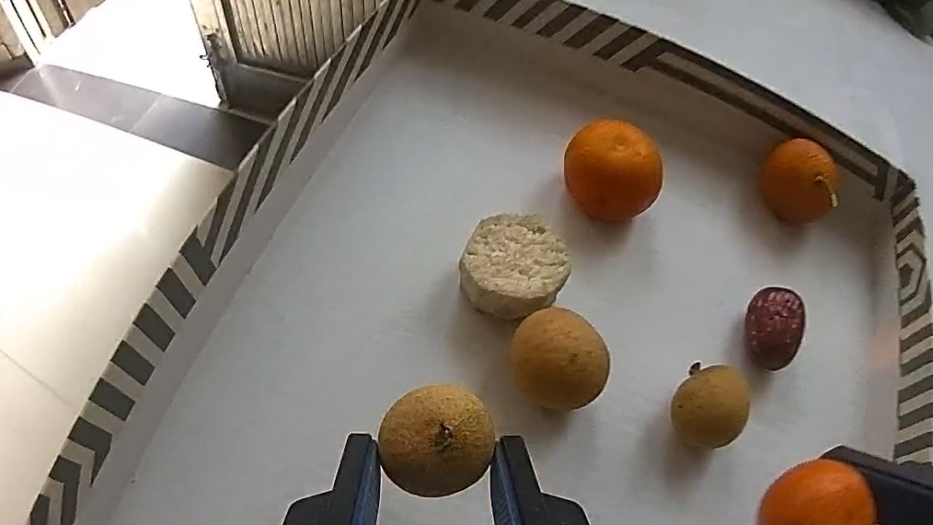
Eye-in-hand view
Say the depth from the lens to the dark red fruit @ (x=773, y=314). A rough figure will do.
Approximately 16 cm
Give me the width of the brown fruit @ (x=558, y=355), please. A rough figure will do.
Approximately 3 cm
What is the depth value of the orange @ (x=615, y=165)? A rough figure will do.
Approximately 17 cm
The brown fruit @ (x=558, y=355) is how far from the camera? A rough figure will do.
Approximately 14 cm
